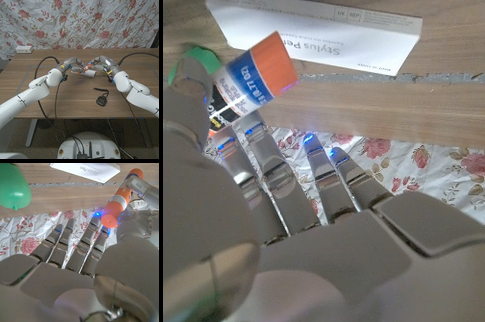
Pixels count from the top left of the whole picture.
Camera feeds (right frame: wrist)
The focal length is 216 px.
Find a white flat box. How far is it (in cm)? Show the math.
Location: (318, 28)
Edge pixels: (213, 17), (412, 47)
Apparent size = √((412 − 213)² + (47 − 17)²) = 201 px
True size ≈ 18.4 cm
Depth = focal length × true size / apparent size = 216 × 18.4 / 201 = 19.8 cm
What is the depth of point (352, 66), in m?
0.231
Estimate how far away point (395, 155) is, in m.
0.493
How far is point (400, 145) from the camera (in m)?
0.494
